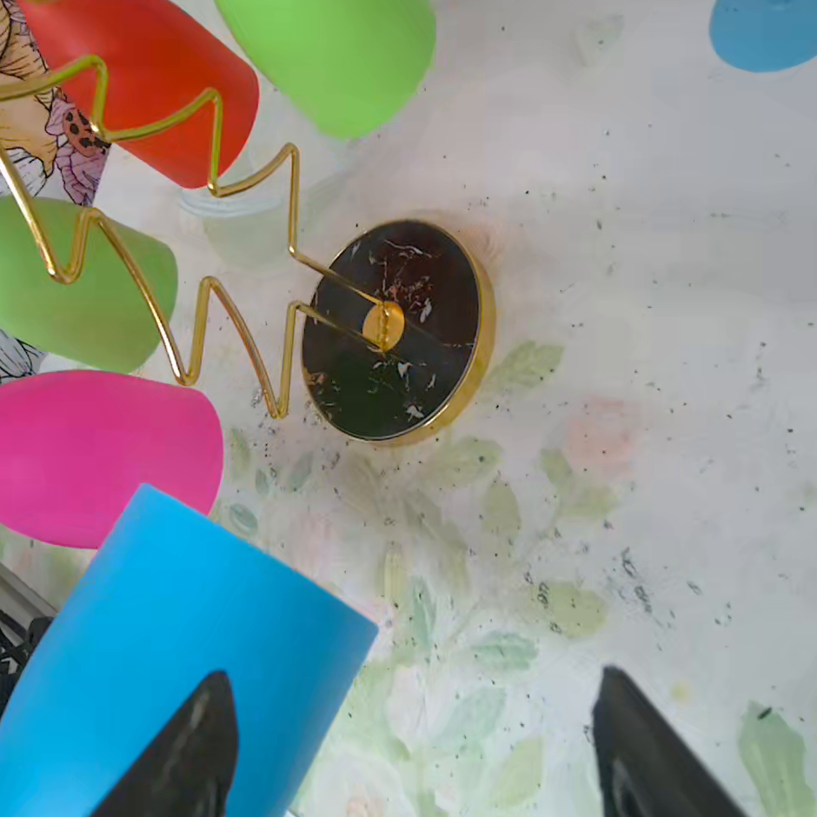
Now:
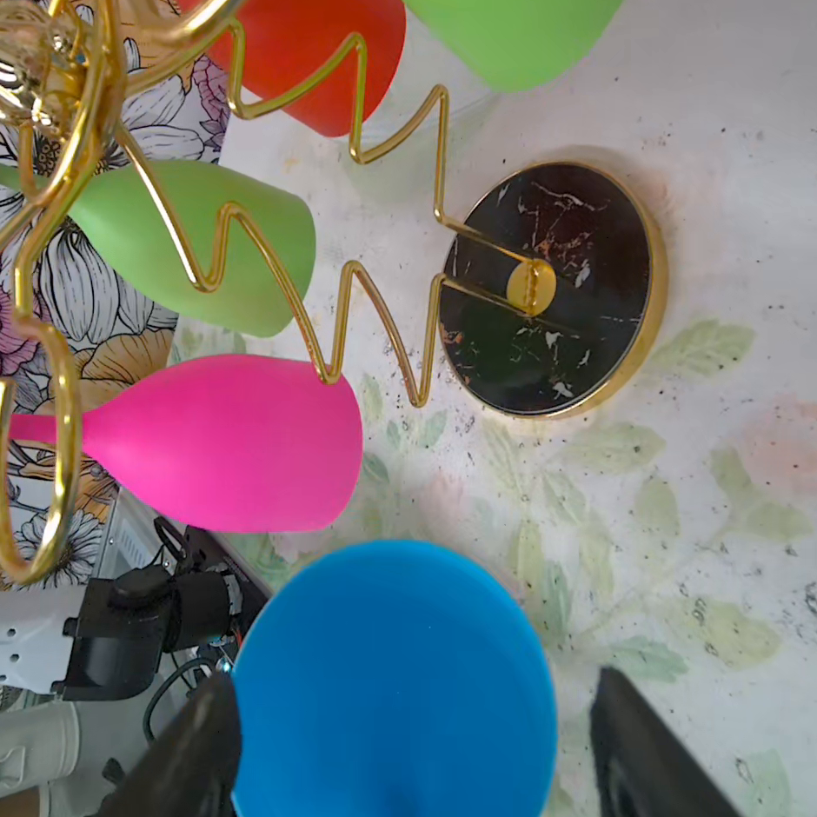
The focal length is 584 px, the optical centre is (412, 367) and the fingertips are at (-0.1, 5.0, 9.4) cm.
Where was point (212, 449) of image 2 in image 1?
[65, 454]
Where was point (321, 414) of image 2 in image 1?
[181, 419]
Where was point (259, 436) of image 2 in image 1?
[116, 440]
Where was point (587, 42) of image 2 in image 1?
[403, 99]
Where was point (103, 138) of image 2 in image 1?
out of view
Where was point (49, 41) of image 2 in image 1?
out of view
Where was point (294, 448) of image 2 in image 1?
[153, 451]
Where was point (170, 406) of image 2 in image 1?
[22, 414]
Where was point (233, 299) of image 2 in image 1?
[95, 325]
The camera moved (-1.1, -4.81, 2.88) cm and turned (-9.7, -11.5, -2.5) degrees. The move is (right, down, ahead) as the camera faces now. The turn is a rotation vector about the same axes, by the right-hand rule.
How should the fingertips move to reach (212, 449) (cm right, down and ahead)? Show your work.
In image 1: (65, 454)
Lens distortion: small
Without the rotation = (65, 454) rotated by (9.7, 11.5, 2.5) degrees = (210, 340)
Parallax in y = 340 - 449 = -109 px
Pixels from centre = 340 - 367 = -27 px
Depth = (focal length · move down - pixels from centre · move ahead) / parallax = (584 · (-4.81) - (-27) · 2.88) / (-109) = (-2809.04 - (-77.76)) / (-109) = -2731.28 / (-109) = 25.1 cm
Right of the camera ≈ -8.6 cm
Down from the camera ≈ 3.3 cm
Offset = (right, down, depth) - fingertips = (-8.6, 3.3, 25.1) - (-0.1, 5.0, 9.4) = (-8.5, -1.7, 15.7) cm
Between the fingers? no
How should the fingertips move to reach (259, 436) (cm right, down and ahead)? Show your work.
In image 1: (116, 440)
Lens distortion: small
Without the rotation = (116, 440) rotated by (9.7, 11.5, 2.5) degrees = (252, 329)
Parallax in y = 329 - 436 = -107 px
Pixels from centre = 329 - 367 = -38 px
Depth = (focal length · move down - pixels from centre · move ahead) / parallax = (584 · (-4.81) - (-38) · 2.88) / (-107) = (-2809.04 - (-109.44)) / (-107) = -2699.6 / (-107) = 25.2 cm
Right of the camera ≈ -6.6 cm
Down from the camera ≈ 2.8 cm
Offset = (right, down, depth) - fingertips = (-6.6, 2.8, 25.2) - (-0.1, 5.0, 9.4) = (-6.5, -2.2, 15.8) cm
Between the fingers? no
